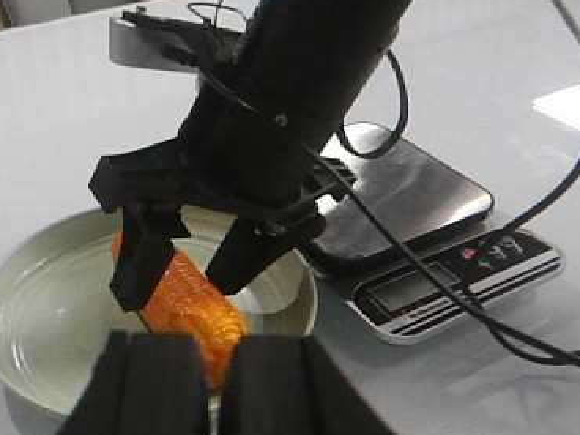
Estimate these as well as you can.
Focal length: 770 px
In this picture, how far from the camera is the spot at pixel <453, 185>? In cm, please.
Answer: 54.0
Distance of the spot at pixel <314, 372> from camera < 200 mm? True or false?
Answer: true
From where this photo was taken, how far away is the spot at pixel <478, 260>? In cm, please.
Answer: 49.3
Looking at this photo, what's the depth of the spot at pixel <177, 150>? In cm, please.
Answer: 36.6
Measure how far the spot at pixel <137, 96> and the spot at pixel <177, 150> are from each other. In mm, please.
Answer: 380
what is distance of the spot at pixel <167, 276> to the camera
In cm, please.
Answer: 42.9
